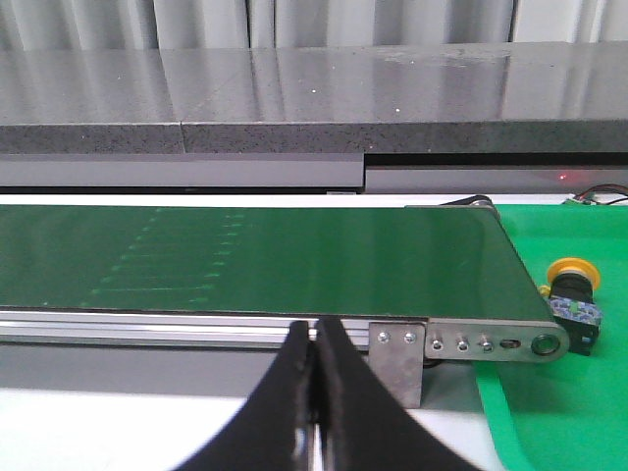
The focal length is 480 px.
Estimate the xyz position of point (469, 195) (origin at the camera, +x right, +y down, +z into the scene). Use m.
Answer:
(0.195, -0.035, 0.596)

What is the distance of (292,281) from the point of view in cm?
33.0

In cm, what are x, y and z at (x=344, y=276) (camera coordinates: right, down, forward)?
(2.4, 3.6, 33.3)

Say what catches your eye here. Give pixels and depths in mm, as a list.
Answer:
- button (574, 297): 364 mm
- green tray (549, 423): 302 mm

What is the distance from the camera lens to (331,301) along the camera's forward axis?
0.307m

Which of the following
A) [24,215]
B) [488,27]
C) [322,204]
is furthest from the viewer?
[488,27]

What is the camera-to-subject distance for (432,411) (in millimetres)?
316

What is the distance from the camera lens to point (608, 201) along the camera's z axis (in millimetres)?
563

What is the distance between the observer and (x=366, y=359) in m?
0.305

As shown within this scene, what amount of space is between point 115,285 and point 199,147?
290mm

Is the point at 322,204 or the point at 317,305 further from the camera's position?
the point at 322,204

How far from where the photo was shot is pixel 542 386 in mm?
328

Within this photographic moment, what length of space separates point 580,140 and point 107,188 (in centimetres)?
57.9

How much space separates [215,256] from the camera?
14.20 inches

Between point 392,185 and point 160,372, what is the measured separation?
370 millimetres

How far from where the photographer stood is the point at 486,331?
0.285 m

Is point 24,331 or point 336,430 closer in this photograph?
point 336,430

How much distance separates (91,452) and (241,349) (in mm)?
106
